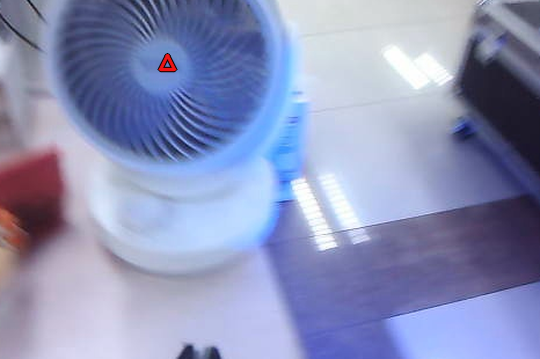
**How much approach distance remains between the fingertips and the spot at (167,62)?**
32.9 centimetres

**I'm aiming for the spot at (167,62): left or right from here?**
left

